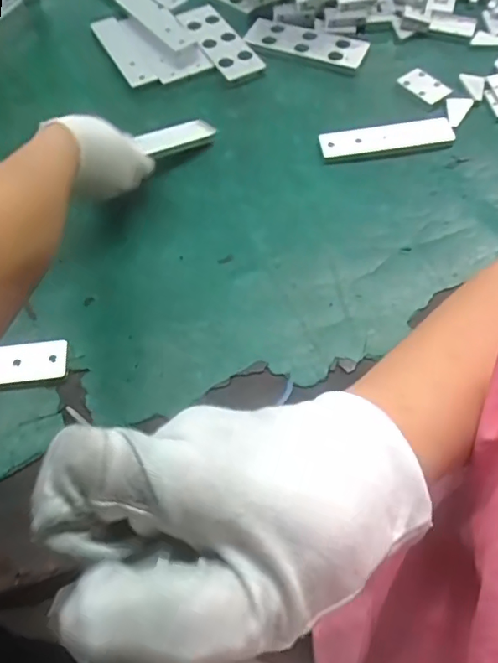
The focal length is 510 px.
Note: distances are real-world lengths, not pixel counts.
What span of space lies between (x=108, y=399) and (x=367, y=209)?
1.104 ft

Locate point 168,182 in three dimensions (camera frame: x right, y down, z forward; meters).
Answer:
(-0.091, -0.168, 0.570)

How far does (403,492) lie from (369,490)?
1.4 centimetres

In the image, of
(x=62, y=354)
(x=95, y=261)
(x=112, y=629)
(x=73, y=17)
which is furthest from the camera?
(x=73, y=17)

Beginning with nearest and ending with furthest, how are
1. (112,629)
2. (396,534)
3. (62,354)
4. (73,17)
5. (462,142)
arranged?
(112,629) < (396,534) < (62,354) < (462,142) < (73,17)

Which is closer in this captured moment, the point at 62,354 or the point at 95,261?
the point at 62,354

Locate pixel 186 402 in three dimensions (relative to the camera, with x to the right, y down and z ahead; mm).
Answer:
(-56, 64, 460)

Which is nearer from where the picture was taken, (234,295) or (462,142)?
(234,295)

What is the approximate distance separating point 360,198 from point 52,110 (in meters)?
0.384

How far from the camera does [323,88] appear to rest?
643 millimetres

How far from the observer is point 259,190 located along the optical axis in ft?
1.886

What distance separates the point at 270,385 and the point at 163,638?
1.153 ft

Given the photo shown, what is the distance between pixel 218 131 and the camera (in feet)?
1.994

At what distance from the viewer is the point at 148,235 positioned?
0.539 metres

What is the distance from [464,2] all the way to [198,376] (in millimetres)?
651

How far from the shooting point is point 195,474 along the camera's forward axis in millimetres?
133

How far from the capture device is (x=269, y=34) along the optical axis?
69.4 cm

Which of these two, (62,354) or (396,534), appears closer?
(396,534)

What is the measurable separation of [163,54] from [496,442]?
66.2 centimetres

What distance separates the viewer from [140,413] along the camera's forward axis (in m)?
0.455

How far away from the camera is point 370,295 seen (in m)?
0.516

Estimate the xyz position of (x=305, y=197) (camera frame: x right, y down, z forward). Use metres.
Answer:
(0.063, -0.149, 0.565)

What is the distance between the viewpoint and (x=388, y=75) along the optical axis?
2.078ft
